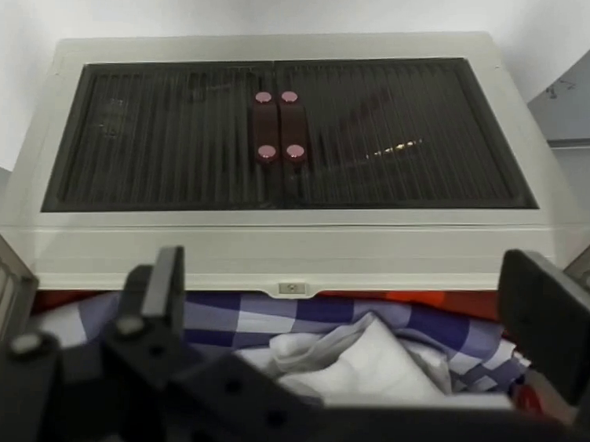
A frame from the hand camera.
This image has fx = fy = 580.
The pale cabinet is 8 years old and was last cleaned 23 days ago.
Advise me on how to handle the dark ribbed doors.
Pull gently on the handles near the middle, keeping the gripper's fingers clear of the ribbed panels.

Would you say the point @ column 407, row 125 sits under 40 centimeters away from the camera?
no

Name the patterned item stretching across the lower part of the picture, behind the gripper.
A checkered cloth.

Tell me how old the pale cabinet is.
The pale cabinet is 8 years old.

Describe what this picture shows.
A robot gripper is in front of a pale cabinet with two dark ribbed doors, above a compartment holding a blue and white checkered cloth and some crumpled white material.

